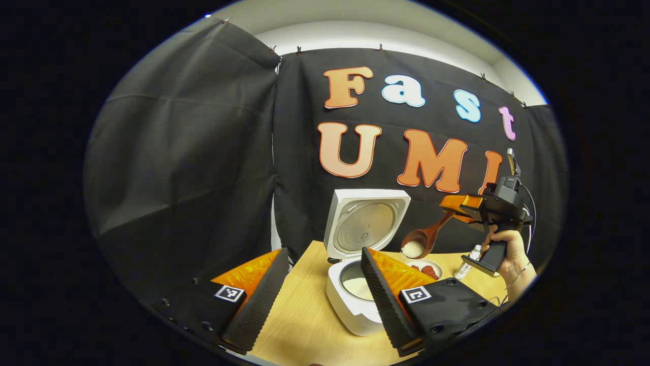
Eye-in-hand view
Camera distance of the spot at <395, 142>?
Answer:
675 millimeters
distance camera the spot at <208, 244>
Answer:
508 millimeters
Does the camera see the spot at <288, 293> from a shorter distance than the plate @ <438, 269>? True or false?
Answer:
true
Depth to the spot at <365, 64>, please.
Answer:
632 millimeters
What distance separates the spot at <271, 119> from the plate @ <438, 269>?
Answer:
1252 millimeters
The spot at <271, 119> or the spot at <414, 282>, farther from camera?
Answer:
the spot at <271, 119>
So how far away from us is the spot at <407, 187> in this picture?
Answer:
688 millimeters
